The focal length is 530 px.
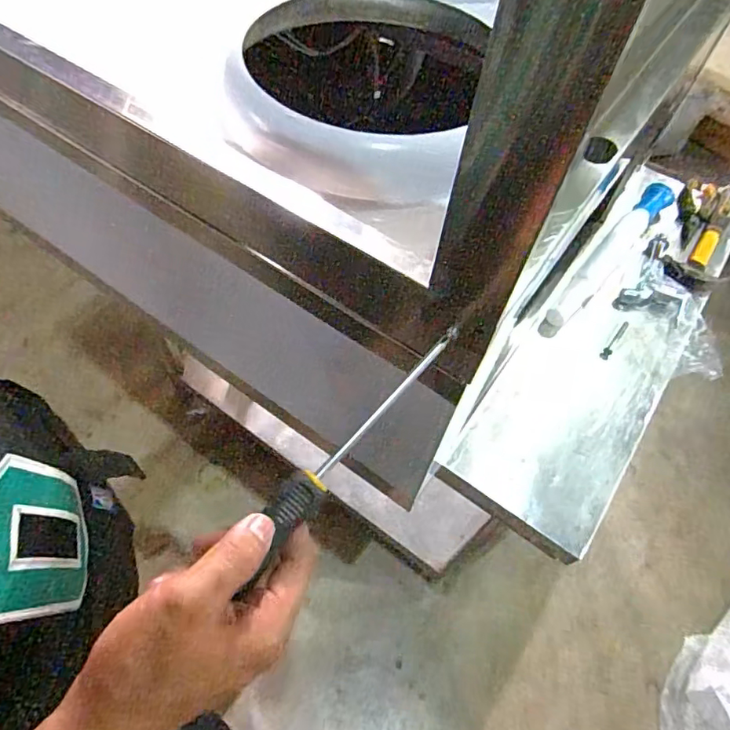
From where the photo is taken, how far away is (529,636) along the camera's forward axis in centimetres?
122.6

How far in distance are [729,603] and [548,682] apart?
0.531 metres

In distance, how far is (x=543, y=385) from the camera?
0.741 m

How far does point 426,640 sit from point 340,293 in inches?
43.57

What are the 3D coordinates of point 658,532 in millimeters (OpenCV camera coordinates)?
(790, 452, 1431)

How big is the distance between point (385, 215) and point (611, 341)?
1.630 feet

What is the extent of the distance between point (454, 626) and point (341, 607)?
27.0cm

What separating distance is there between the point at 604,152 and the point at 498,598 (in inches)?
43.72

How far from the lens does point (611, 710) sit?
115.6 centimetres

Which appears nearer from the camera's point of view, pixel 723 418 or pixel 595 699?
pixel 595 699

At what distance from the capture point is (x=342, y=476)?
1.276 meters

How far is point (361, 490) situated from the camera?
4.162 ft

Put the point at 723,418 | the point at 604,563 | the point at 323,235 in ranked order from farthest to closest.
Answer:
the point at 723,418 → the point at 604,563 → the point at 323,235

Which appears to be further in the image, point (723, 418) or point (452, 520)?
point (723, 418)

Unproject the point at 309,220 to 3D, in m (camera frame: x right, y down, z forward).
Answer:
(-0.038, -0.099, 0.363)

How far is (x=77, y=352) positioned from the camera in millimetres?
1675

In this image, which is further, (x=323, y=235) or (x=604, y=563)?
(x=604, y=563)

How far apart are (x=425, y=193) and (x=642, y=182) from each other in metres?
0.673

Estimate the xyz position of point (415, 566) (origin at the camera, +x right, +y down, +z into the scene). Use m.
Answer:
(0.123, 0.489, 1.288)

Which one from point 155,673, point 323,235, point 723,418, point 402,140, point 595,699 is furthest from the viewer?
point 723,418

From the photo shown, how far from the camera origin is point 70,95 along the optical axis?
431 mm

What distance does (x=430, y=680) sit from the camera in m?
1.207

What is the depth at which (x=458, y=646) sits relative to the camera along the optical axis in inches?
48.65
